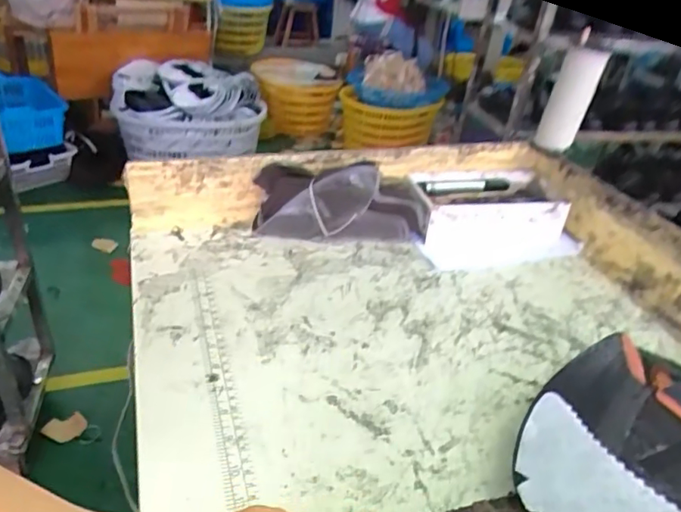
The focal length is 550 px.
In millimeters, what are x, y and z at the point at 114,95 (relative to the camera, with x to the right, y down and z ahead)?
(-975, -691, 2396)

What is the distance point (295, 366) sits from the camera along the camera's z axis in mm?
475

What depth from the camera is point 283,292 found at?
559mm

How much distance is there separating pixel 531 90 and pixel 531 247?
0.756 m

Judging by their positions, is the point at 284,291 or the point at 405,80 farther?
the point at 405,80

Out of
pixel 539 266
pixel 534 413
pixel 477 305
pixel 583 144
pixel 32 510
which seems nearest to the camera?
pixel 32 510

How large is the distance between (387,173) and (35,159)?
198.9 centimetres

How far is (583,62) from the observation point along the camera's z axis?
645 mm

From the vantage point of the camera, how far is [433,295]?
57.4 cm

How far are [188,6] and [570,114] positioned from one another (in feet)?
6.701

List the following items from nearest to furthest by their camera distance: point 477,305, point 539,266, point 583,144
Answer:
point 477,305, point 539,266, point 583,144

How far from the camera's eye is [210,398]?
0.438 m

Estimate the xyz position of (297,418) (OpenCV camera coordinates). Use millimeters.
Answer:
(-33, 124, 425)

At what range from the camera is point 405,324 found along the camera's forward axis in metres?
0.531

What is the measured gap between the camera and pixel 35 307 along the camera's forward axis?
1.338 metres

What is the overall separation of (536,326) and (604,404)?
144 millimetres

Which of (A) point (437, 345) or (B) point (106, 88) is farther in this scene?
(B) point (106, 88)

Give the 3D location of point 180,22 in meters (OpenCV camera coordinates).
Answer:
(-0.673, -0.982, 2.334)

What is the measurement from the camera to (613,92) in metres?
1.448

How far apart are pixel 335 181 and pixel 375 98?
194.3cm

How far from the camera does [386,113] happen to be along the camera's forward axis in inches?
93.43

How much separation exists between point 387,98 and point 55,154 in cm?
138.8

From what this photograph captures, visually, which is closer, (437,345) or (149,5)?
(437,345)
